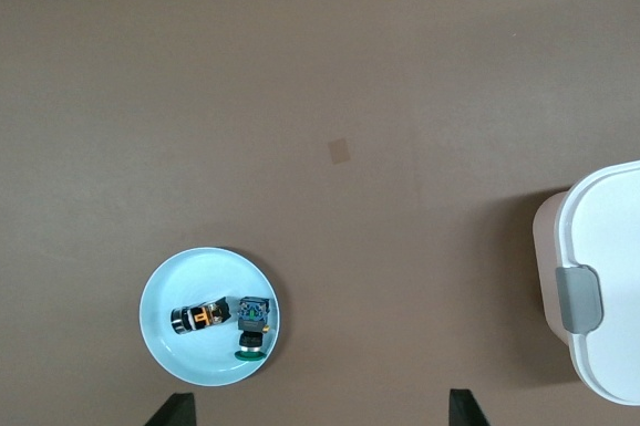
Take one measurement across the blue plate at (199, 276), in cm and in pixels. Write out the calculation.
Actual span ≈ 18.3 cm
Edges: (209, 248), (209, 385)
Span in pixels = 385 − 248 = 137 px
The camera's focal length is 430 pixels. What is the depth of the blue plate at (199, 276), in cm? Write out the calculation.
Depth = focal length × actual span ÷ span in pixels = 430 × 18.3 ÷ 137 = 57.4 cm
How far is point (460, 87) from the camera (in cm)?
54.7
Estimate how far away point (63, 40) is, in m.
0.559
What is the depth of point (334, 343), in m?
0.575
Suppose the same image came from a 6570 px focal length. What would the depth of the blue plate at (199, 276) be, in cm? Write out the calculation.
Depth = focal length × actual span ÷ span in pixels = 6570 × 18.3 ÷ 137 = 877.6 cm
